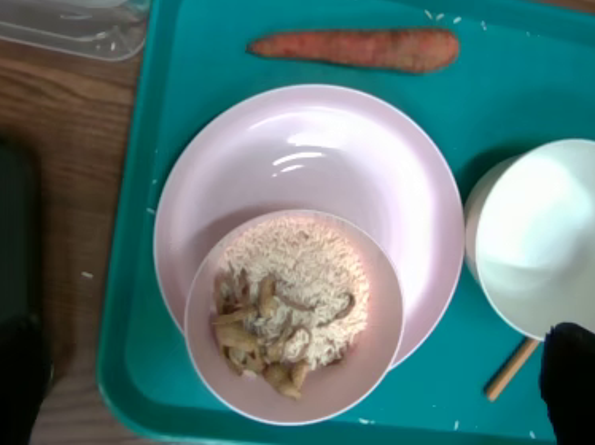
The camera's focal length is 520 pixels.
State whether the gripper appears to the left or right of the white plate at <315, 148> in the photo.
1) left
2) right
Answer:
1)
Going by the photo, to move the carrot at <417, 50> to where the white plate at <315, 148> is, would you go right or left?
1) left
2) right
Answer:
1)
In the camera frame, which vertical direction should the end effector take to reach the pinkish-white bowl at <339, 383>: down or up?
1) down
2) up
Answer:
1)
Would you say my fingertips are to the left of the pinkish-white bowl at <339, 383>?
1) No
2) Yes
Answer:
2)
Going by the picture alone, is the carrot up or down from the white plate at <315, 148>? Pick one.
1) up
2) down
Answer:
1)
